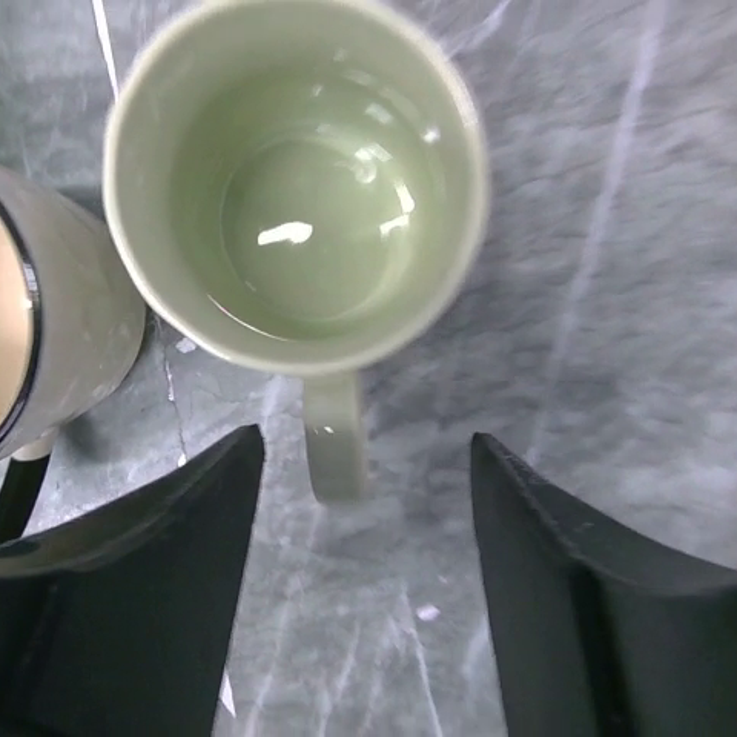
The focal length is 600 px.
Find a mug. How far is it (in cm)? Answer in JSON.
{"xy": [297, 185], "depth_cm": 22.0}
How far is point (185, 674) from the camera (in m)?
0.10
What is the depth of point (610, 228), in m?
0.23
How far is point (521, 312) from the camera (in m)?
0.23
